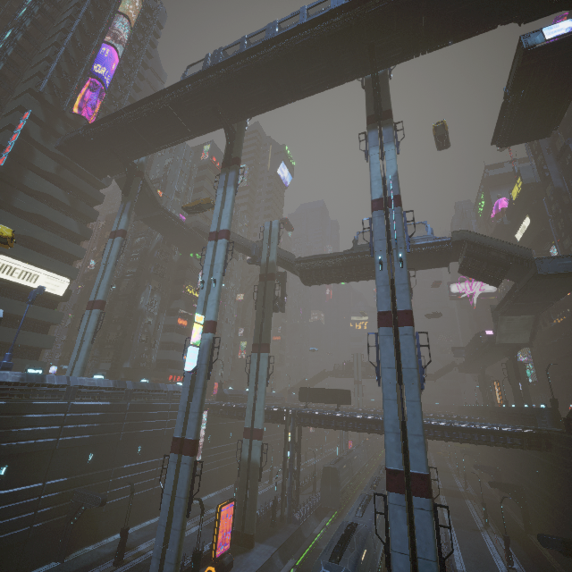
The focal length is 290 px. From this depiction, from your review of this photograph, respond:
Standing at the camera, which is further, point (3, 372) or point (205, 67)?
point (205, 67)

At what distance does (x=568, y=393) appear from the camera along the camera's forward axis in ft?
151

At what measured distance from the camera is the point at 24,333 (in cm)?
3200

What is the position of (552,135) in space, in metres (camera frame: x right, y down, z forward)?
(40.29, -22.74, 43.19)

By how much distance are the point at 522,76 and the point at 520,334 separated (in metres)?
35.0

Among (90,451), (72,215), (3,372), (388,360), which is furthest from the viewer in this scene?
(72,215)

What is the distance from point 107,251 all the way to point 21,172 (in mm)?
13011

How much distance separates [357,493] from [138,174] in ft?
196

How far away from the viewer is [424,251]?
1248 inches

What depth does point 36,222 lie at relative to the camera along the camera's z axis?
35.2 metres

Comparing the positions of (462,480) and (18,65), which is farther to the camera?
(462,480)

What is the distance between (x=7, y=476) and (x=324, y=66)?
4161cm

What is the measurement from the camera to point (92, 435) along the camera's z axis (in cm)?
2667

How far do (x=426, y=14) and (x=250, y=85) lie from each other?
1526 centimetres

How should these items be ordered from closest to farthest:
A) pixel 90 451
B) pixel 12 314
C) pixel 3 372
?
1. pixel 3 372
2. pixel 90 451
3. pixel 12 314

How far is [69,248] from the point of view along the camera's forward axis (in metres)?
37.1

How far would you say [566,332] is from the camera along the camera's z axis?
46.6 meters

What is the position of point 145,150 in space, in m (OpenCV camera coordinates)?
(-17.64, -16.97, 35.84)

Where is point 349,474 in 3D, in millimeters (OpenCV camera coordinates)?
(10097, 29725, 45188)

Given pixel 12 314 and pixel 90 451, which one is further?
pixel 12 314

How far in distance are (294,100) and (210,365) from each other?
27165mm

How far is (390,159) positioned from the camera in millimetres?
22969

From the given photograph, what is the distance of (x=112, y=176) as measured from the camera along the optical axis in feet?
138
